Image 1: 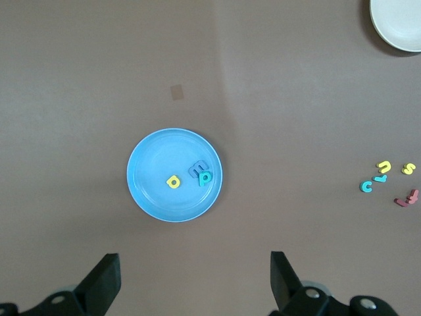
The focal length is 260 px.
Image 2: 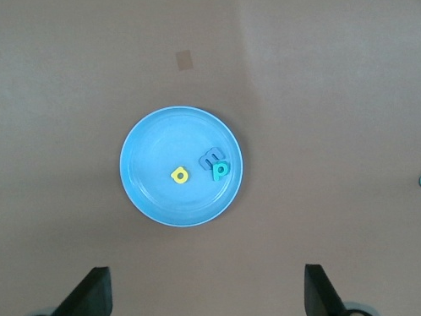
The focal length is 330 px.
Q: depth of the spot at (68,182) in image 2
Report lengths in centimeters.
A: 57.2cm
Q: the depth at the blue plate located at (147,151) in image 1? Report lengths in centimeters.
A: 53.5cm
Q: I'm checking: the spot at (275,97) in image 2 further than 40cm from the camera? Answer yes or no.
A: Yes
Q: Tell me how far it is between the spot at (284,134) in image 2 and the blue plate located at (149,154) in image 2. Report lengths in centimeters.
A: 22.5cm
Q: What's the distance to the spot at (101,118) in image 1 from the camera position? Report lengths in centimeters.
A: 53.6cm
